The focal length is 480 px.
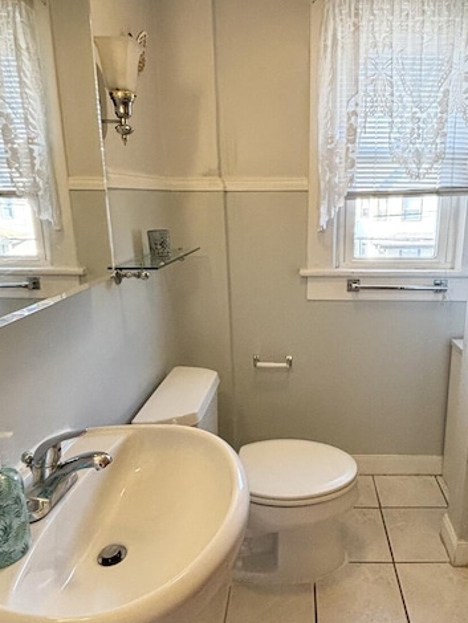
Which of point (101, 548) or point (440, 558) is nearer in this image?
point (101, 548)

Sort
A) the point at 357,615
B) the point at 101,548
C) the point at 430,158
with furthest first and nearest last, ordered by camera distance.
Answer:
1. the point at 430,158
2. the point at 357,615
3. the point at 101,548

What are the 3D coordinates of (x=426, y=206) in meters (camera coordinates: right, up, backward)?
(0.86, 0.47, -2.03)

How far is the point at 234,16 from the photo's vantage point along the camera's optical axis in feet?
6.40

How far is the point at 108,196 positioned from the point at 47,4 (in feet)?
1.62

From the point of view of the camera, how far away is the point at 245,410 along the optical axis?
2312 mm

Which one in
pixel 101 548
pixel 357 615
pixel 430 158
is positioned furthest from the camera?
pixel 430 158

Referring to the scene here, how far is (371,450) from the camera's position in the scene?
2.31 meters

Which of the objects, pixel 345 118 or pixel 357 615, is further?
pixel 345 118

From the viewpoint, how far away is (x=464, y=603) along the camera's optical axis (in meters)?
1.58

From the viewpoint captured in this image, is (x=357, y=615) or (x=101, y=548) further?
(x=357, y=615)

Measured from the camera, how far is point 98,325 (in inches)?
55.4

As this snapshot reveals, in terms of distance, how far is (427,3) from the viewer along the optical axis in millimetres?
1787

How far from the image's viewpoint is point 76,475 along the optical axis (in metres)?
1.07

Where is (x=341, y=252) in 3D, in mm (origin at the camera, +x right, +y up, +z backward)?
(495, 267, -2119)

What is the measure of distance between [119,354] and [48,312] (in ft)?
1.49

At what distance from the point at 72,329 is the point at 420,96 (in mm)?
1582

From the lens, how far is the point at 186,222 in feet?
6.93

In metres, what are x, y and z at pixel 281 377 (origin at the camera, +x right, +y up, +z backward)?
(0.24, -0.31, -2.26)

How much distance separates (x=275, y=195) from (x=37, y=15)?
3.79 ft

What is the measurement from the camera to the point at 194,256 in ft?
7.07

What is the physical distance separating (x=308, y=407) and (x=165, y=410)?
0.85m

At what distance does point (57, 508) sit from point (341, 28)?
1915 mm
